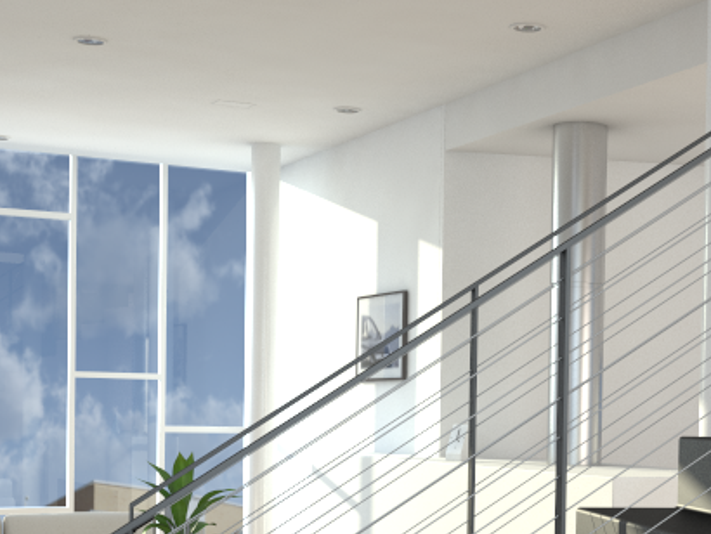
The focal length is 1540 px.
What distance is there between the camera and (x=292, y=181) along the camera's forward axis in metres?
8.75

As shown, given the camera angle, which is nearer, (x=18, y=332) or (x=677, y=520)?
(x=677, y=520)

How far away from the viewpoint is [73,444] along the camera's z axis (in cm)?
865

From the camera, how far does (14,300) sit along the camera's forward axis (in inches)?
340

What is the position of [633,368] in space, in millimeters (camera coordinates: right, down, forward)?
(1262, 453, 6922)

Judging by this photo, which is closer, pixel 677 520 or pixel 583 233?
pixel 583 233

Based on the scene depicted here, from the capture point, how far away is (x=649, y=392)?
6.92 metres

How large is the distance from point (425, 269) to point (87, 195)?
101 inches

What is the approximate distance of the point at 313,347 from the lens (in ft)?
27.3

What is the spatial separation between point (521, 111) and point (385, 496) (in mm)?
1711

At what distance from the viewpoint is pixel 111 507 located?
8.73 metres

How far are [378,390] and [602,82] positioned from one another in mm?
2345

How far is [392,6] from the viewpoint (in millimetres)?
5342

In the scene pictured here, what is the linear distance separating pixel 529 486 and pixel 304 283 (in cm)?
332

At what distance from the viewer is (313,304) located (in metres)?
8.35

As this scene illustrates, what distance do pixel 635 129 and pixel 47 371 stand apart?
388 cm

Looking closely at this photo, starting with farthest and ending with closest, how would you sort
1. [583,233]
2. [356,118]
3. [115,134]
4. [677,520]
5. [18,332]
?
[18,332], [115,134], [356,118], [677,520], [583,233]

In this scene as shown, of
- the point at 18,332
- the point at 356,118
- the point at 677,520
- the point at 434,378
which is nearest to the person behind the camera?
the point at 677,520

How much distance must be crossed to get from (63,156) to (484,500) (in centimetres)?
400

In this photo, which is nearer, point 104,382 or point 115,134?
point 115,134

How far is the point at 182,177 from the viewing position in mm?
9045

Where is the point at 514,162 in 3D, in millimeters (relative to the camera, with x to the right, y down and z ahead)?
(711, -468, 6952)

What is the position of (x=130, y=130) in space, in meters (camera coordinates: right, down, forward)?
(-1.09, -0.65, 7.95)
